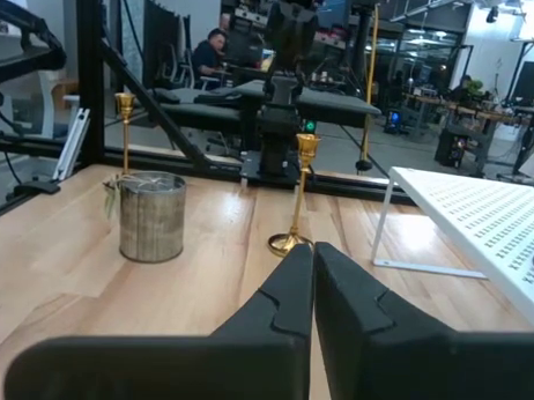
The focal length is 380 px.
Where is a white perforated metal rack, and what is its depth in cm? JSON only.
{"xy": [484, 210], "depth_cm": 36.6}
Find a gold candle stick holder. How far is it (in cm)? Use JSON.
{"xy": [282, 242], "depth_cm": 53.0}
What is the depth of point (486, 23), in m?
4.333
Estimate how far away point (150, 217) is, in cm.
42.5
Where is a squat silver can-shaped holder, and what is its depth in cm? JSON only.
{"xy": [150, 190], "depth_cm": 42.4}
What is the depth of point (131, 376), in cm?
3.6
